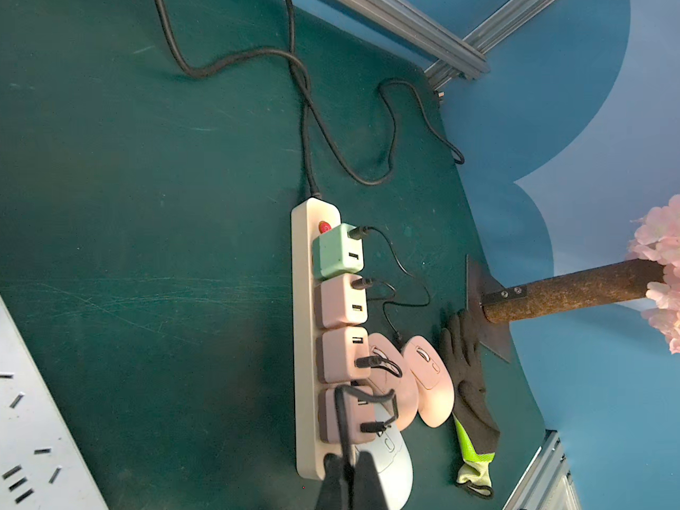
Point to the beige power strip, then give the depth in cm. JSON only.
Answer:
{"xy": [304, 355], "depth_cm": 32.1}

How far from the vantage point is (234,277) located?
0.314 meters

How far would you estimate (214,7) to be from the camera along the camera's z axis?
37.5 centimetres

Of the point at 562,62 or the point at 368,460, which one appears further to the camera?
the point at 562,62

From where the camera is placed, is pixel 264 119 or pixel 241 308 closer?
pixel 241 308

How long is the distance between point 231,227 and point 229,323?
81mm

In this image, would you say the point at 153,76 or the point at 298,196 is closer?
the point at 153,76

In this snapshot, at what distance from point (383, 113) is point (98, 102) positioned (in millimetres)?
379

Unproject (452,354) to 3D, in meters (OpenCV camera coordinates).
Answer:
(0.153, 0.127, 0.474)

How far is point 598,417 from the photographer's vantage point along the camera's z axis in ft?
2.011

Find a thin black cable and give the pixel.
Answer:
(341,430)

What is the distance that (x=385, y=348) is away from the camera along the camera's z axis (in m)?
0.381

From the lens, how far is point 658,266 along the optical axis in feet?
1.376

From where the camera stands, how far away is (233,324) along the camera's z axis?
302mm

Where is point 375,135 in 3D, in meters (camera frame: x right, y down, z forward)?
(0.052, -0.161, 0.515)

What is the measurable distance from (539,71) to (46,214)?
0.700m

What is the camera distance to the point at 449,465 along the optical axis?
0.438 metres

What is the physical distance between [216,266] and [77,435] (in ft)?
0.452

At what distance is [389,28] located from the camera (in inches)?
19.74
